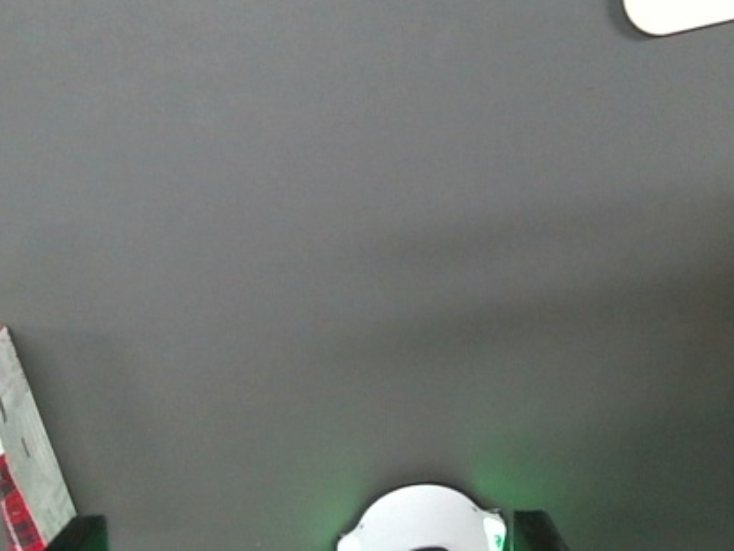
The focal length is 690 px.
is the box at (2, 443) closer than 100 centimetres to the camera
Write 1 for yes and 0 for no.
1
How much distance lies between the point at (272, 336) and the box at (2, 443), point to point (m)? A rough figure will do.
About 0.27 metres apart.
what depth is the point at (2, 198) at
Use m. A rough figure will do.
It's 0.62 metres away.
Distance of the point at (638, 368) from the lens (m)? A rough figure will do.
Somewhere near 0.72 metres.
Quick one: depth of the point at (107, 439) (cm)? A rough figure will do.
Somewhere near 71 centimetres.
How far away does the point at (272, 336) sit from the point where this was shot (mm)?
Estimated at 683 millimetres.
